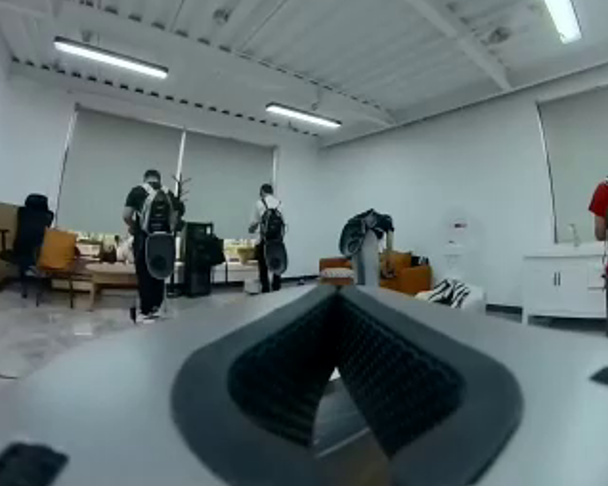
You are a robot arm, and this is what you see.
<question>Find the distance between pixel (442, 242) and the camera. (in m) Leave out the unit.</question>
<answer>3.721</answer>
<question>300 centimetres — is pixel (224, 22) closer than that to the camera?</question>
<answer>Yep</answer>
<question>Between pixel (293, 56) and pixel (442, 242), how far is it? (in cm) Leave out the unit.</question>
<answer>303.7</answer>
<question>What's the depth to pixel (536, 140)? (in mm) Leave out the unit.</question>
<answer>2645</answer>
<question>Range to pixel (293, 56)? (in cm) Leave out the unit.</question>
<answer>257.3</answer>
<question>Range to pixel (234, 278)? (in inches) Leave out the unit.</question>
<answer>187.9</answer>
